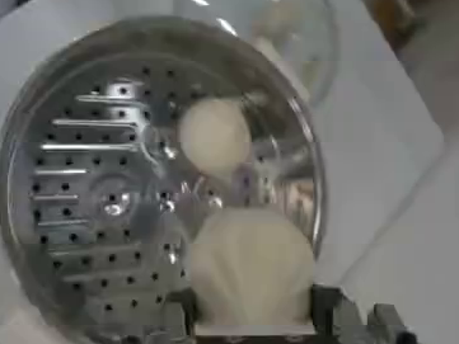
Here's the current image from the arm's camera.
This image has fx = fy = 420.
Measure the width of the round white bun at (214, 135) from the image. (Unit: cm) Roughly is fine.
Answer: 7 cm
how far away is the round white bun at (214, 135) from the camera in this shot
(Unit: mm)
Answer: 365 mm
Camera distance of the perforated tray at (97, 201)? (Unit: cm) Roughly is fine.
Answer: 39 cm
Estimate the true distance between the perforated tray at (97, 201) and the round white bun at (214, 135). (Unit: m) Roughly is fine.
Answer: 0.13 m
